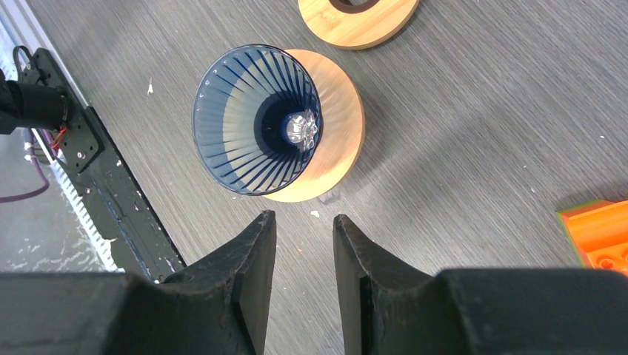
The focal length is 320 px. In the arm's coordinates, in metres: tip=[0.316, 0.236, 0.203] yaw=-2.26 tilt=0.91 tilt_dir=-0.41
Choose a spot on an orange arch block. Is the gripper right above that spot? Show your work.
Orange arch block: at (594, 221)
Going straight down, the gripper lands at: (369, 196)
Error right in the picture: about 0.177 m
Error up in the picture: about -0.014 m
Picture right, in the arm's axes = (cos(yaw), sin(yaw)) = (cos(-2.26), sin(-2.26)) = (-0.636, -0.772)
Picture up, in the arm's axes = (-sin(yaw), cos(yaw)) = (0.772, -0.636)
Move = error right * picture right + error up * picture up = 0.177 * (-0.636, -0.772) + (-0.014) * (0.772, -0.636) = (-0.123, -0.128) m
New position = tip + move = (0.316, 0.236) + (-0.123, -0.128) = (0.193, 0.108) m
Length of the move = sqrt((-0.123)^2 + (-0.128)^2) = 0.178 m
Lined up (within 0.02 m)? 0.178 >= 0.02, so no
